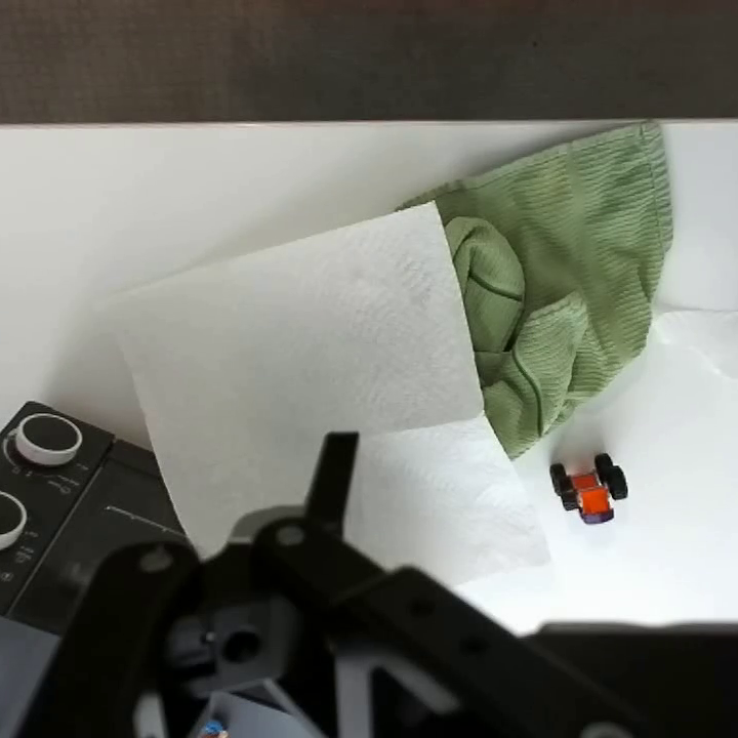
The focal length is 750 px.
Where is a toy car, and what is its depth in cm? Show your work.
Pixel: (585, 490)
Opposite edges: (559, 497), (626, 483)
Size in pixels = sqrt((626 - 559)^2 + (497 - 483)^2) = 68 px
Physical size: about 5.3 cm
Depth = focal length * physical size / size in pixels = 750 * 5.3 / 68 = 58.5 cm
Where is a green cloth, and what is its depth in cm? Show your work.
Pixel: (558, 221)
Opposite edges: (528, 157), (613, 376)
Size in pixels = sqrt((613 - 528)^2 + (376 - 157)^2) = 235 px
Physical size: about 17.7 cm
Depth = focal length * physical size / size in pixels = 750 * 17.7 / 235 = 56.5 cm
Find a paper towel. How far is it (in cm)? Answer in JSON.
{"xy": [358, 298], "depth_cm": 55.0}
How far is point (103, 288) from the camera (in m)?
0.59
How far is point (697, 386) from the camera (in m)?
0.62
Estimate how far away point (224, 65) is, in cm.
129.8
